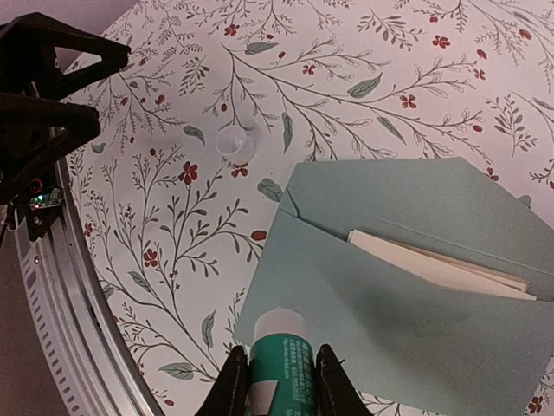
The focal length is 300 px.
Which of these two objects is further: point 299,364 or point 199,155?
point 199,155

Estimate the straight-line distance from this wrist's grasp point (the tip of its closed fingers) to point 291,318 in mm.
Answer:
16

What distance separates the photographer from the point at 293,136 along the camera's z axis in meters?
0.219

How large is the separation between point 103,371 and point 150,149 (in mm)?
214

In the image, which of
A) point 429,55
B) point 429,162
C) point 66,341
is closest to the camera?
point 429,162

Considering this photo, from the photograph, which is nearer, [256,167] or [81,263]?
[256,167]

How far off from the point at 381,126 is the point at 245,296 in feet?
0.511

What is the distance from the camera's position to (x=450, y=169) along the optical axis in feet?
0.588

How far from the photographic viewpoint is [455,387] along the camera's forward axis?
13.9 centimetres

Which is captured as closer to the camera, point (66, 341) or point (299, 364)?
point (299, 364)

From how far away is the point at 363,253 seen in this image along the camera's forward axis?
16.6 centimetres

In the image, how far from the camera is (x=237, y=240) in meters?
0.209

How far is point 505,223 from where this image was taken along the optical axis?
15.9 cm

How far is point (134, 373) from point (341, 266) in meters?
0.195

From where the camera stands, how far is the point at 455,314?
0.461 ft

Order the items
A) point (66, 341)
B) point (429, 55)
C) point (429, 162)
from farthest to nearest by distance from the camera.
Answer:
point (66, 341) > point (429, 55) > point (429, 162)

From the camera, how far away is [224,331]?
194 mm

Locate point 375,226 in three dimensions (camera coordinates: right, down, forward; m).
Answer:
(0.062, 0.013, 0.181)

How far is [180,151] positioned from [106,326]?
6.83 inches

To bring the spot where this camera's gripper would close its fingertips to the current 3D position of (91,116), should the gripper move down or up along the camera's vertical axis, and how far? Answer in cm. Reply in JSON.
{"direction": "up", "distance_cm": 9.2}

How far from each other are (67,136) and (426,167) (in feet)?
0.697

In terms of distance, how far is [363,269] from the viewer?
165 mm

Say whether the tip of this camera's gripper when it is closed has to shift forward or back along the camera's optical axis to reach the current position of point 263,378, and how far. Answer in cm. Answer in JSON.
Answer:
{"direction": "back", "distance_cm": 2.2}

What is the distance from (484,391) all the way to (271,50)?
0.320m

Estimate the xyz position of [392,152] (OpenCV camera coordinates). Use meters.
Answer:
(0.081, -0.038, 0.196)

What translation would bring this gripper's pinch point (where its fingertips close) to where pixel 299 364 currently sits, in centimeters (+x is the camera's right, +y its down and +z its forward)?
(0.5, -0.5, -1.3)

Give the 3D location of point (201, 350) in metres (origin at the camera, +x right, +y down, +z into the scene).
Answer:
(-0.056, 0.106, 0.195)
